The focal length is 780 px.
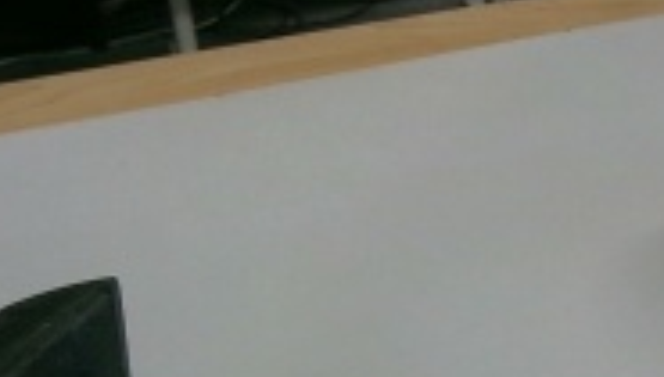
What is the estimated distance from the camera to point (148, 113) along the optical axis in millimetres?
386

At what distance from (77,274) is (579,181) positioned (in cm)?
19.9

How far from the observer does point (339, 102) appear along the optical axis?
387 millimetres

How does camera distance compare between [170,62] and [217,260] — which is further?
[170,62]

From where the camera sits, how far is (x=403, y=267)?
11.11 inches

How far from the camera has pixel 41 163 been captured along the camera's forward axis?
354 millimetres

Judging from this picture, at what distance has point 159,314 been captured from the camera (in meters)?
0.27

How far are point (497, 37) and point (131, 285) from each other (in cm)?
29.9

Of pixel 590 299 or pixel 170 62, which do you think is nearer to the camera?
pixel 590 299

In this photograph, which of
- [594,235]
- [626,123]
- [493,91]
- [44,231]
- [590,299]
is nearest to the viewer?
[590,299]

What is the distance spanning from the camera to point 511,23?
508 mm

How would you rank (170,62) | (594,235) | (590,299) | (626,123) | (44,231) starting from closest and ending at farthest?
(590,299) → (594,235) → (44,231) → (626,123) → (170,62)

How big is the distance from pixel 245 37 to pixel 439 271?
5.704 feet

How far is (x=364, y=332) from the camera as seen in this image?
0.26m

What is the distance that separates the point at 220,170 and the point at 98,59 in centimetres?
164.7

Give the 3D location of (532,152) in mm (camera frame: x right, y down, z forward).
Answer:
(90, -16, 342)

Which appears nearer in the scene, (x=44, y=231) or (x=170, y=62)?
(x=44, y=231)

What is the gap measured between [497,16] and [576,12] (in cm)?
5.4

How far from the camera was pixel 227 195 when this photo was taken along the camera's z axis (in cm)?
32.6

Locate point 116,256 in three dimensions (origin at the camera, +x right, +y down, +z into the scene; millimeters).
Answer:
(-78, 26, 298)

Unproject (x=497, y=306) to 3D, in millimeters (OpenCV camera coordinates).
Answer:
(57, 41, 261)

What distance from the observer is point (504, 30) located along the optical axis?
49.7cm

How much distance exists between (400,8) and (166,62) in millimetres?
1659
